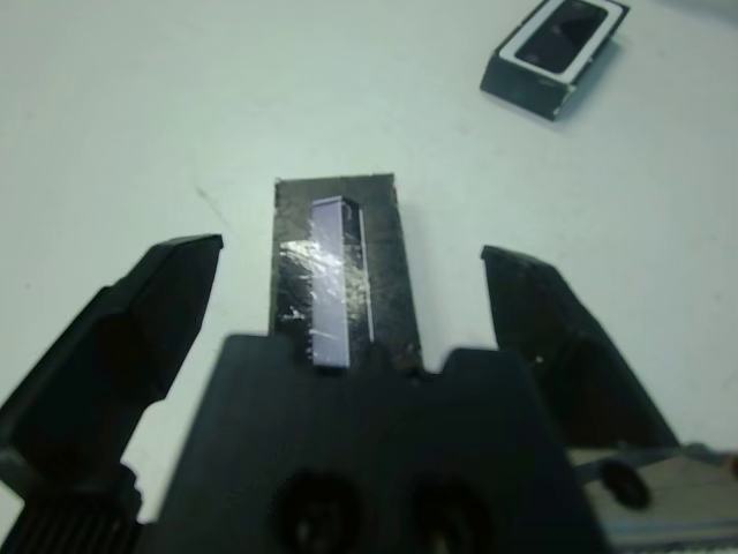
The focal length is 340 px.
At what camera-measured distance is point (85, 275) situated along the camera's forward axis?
0.17m

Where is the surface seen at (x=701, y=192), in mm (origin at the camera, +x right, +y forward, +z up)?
(183, 172, 45)

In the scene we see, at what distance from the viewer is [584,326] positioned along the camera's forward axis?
0.07 metres

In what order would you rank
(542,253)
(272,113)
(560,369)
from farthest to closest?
1. (272,113)
2. (542,253)
3. (560,369)

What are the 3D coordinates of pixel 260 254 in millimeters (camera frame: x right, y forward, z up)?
(-44, 168, 12)

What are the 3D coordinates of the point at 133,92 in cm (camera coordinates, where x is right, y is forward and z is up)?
(-14.2, 22.2, 12.2)

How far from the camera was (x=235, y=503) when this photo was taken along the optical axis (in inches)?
1.47

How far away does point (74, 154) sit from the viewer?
0.659 feet

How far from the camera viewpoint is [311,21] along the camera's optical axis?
24.9 centimetres

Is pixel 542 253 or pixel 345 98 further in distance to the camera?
pixel 345 98

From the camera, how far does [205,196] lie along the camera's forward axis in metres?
0.18

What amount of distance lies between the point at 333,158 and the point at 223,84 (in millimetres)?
100

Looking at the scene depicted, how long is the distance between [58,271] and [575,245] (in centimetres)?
25.3

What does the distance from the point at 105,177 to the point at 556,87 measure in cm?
25.4

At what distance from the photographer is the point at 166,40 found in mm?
245

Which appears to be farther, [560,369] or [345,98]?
[345,98]

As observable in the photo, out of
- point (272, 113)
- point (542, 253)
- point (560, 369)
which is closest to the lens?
point (560, 369)

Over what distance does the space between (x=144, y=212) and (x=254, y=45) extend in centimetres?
14.7

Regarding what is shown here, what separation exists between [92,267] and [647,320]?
25.8 centimetres

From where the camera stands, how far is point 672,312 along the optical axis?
0.15m

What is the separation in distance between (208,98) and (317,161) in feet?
0.30

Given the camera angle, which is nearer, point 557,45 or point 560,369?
point 560,369

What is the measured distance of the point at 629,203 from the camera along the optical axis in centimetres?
17.0
